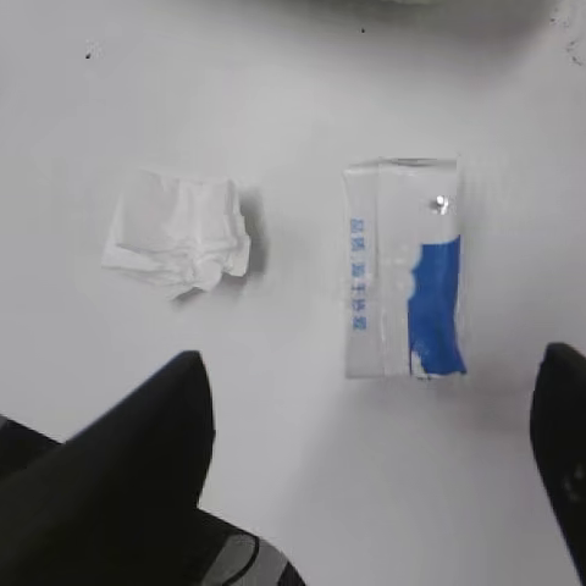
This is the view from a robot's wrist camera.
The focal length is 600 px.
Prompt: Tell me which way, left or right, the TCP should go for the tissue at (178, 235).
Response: left

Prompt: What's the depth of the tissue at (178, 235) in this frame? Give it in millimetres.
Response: 248

